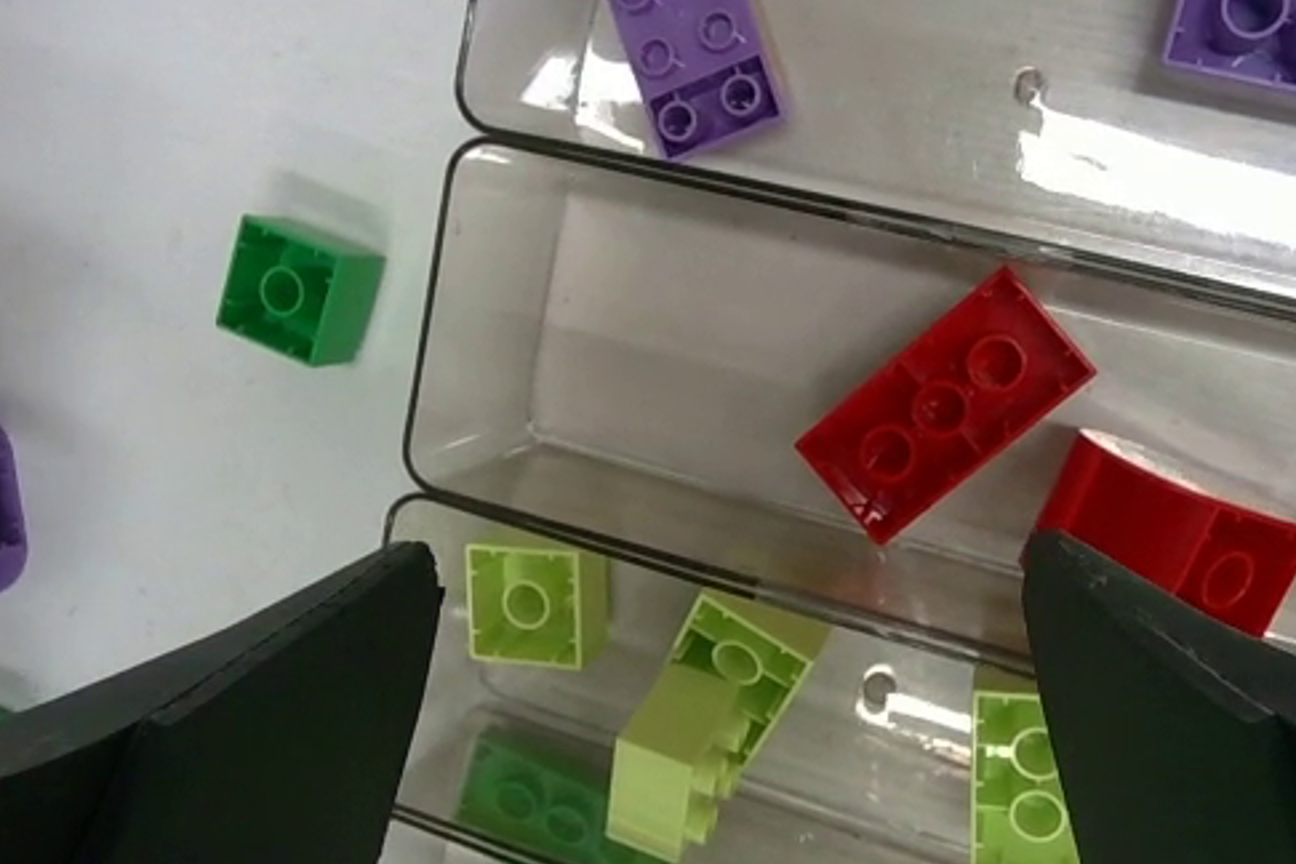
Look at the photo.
<question>For a person facing the camera, which one is on their left, the dark green lego at x=532, y=796 or the small red lego at x=993, y=364?</question>
<answer>the small red lego</answer>
<question>If the green brick at x=300, y=289 is the target, which direction of camera turn would correct the aim, right or left?</question>
<answer>left</answer>
<question>Pushing a blind up over this picture from the bottom, which disappears first: the small red lego at x=993, y=364 or the dark green lego at x=532, y=796?</question>
<answer>the dark green lego</answer>
